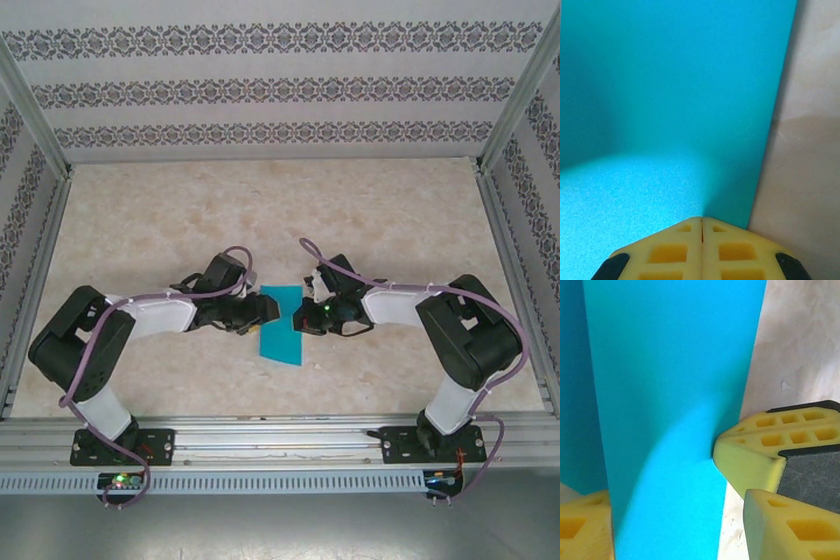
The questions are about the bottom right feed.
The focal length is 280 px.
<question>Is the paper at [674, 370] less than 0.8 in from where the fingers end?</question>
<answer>no</answer>
